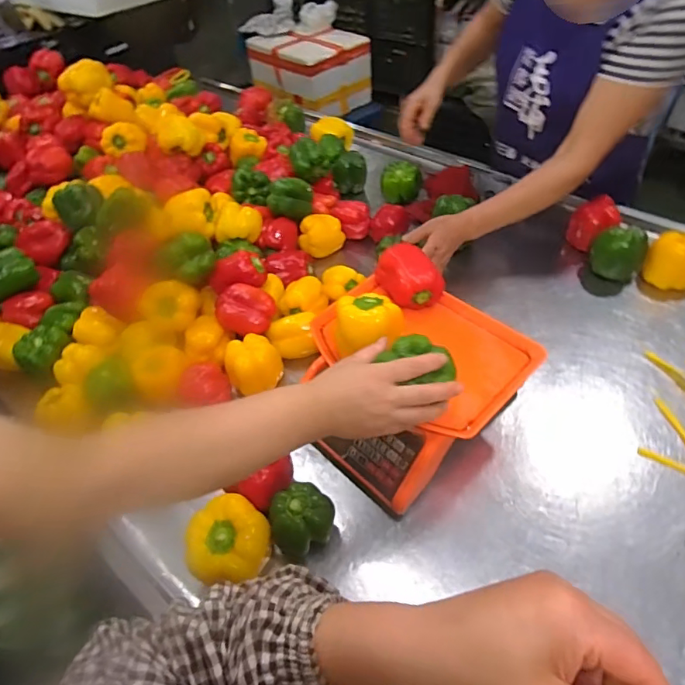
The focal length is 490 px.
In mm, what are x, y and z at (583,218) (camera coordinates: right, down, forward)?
(460, -237, 935)

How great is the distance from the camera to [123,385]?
0.761 metres

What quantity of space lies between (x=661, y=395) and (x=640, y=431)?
0.077 meters

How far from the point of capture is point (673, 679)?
508 millimetres

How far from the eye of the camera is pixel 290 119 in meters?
1.340

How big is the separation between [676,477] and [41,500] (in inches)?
30.66

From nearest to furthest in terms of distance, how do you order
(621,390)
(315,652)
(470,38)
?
1. (315,652)
2. (621,390)
3. (470,38)

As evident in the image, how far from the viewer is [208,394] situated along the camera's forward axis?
0.721m

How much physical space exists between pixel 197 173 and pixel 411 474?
85.1 cm

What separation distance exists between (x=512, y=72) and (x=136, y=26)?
140.6cm

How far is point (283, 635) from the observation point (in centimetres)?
28.9

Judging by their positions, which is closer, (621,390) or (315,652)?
(315,652)

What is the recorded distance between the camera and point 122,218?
93.0cm

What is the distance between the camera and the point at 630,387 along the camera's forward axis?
75.2cm

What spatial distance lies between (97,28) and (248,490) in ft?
5.499

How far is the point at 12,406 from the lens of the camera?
87.9cm

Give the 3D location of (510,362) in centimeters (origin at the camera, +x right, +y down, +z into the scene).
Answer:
(22.6, 2.7, 66.2)

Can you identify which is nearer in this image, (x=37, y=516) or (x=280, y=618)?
(x=280, y=618)

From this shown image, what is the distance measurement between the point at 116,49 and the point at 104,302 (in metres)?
1.282

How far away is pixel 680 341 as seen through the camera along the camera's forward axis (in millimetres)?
813

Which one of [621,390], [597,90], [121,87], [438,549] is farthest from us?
[121,87]

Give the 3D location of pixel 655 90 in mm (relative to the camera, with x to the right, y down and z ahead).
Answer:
(525, -423, 821)

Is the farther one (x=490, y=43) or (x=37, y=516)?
(x=490, y=43)
